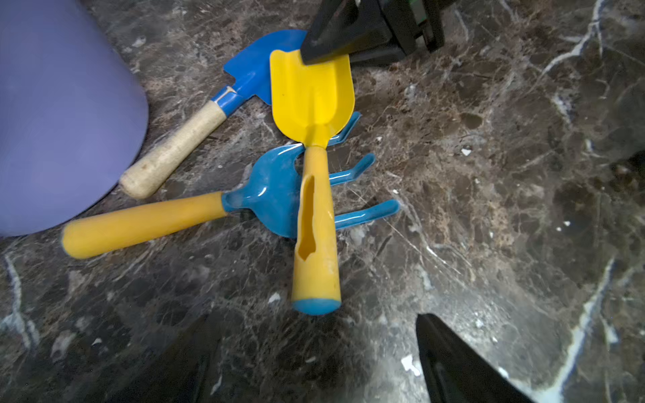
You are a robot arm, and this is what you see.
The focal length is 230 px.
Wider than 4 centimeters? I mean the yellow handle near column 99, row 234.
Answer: no
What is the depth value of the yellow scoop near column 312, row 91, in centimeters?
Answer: Around 19.3 centimeters.
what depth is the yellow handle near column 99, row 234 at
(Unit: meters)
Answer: Somewhere near 0.144 meters.
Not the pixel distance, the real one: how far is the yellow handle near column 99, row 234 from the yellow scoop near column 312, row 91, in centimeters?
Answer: ~17.8 centimeters
